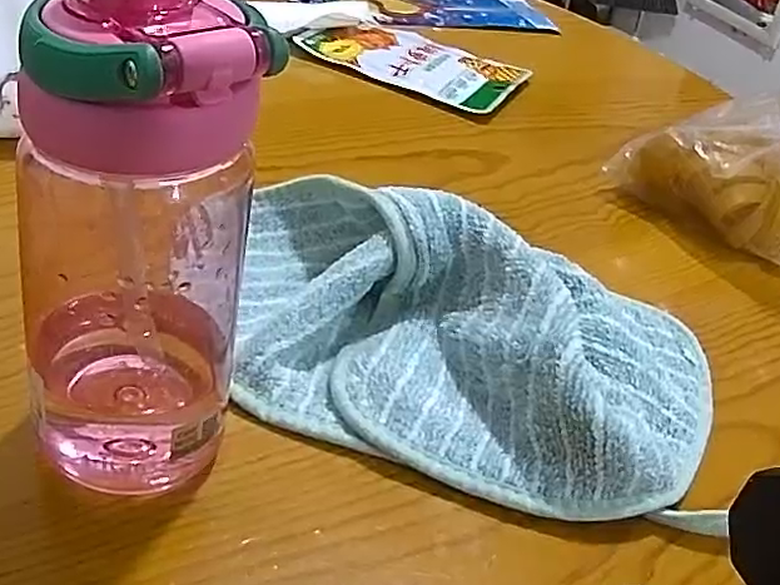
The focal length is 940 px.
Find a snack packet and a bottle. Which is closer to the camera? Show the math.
Snack packet: at (418, 64), depth ≈ 65.7 cm
Bottle: at (133, 233), depth ≈ 26.1 cm
Compare the depths: 26.1 < 65.7
Answer: bottle
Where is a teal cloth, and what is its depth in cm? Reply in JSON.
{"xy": [462, 343], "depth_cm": 39.1}
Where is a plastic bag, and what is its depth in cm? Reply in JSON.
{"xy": [755, 196], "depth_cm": 51.5}
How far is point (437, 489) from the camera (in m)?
0.358
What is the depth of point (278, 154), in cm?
53.6
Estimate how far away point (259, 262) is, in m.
0.442
